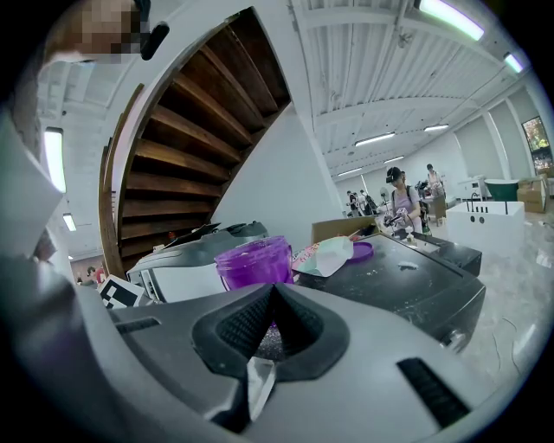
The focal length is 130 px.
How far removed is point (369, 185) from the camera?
156.85 inches

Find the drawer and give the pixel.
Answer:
(407,281)

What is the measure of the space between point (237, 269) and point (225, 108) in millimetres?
1505

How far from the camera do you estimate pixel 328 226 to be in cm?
103.5

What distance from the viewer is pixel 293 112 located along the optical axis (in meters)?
1.45

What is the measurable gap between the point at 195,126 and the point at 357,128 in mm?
3229

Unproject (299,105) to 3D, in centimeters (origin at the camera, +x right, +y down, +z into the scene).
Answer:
(27.3, -147.7, 135.4)

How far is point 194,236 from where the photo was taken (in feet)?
2.06

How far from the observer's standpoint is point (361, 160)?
11.983ft

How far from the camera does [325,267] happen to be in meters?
0.36

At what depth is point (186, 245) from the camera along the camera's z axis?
49.9cm

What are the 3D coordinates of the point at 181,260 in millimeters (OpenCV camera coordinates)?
(-384, 165, 438)

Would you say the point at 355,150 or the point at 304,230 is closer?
the point at 304,230

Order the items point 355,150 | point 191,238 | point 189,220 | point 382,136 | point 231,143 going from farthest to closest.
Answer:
point 355,150 → point 382,136 → point 189,220 → point 231,143 → point 191,238

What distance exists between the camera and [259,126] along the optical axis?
146.3 centimetres

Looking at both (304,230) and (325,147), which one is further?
(325,147)

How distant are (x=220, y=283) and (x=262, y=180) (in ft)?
4.51

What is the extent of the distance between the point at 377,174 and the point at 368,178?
0.42 meters
